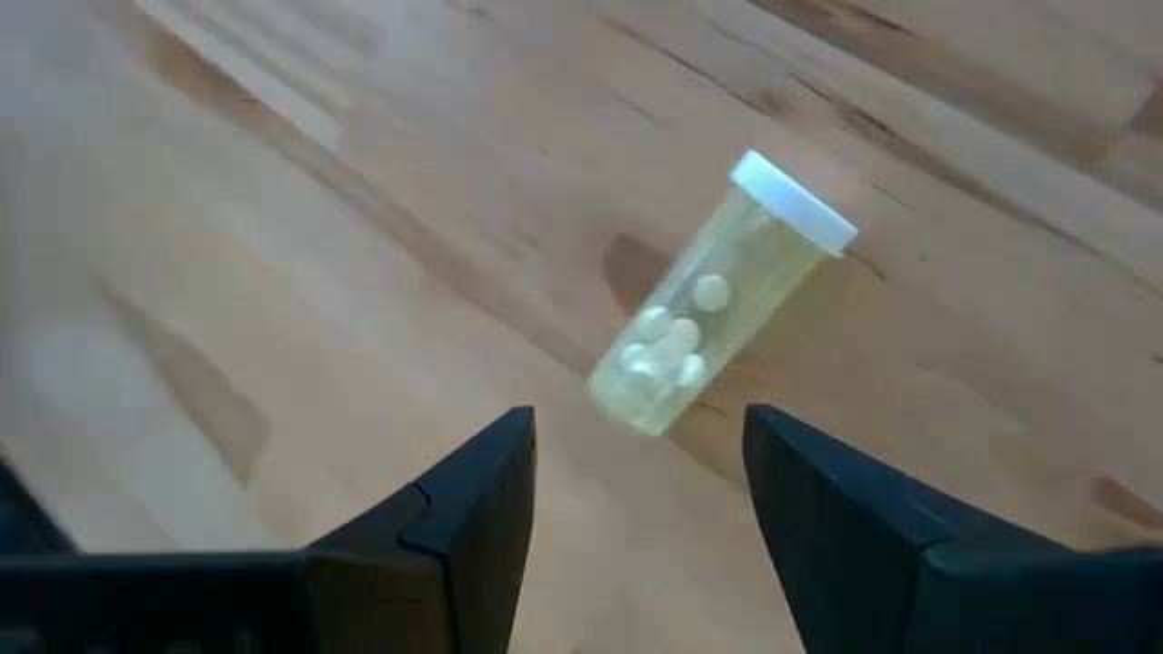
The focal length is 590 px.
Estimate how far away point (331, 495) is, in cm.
19.8
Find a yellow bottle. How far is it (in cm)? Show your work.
Pixel: (773, 233)
Opposite edges: (625, 422), (804, 189)
Span in pixels = √((804 − 625)² + (422 − 189)²) = 294 px
Actual span ≈ 6.5 cm
Distance from the camera = focal length × actual span / span in pixels = 590 × 6.5 / 294 = 13.0 cm
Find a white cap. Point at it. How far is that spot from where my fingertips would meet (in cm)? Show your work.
Where the fingertips would meet: pixel (650, 428), depth ≈ 10.9 cm
White cap: pixel (776, 191), depth ≈ 11.7 cm
Ahead = object depth − fingertip depth = 11.7 − 10.9 = 0.8 cm
Right of the fingertips ≈ 2.6 cm
Down from the fingertips ≈ -4.6 cm
Straight-line distance = √(ahead² + right² + down²) = √(0.8² + 2.6² + (-4.6)²) = 5.3 cm
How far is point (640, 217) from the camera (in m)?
0.145
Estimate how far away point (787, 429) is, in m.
0.093
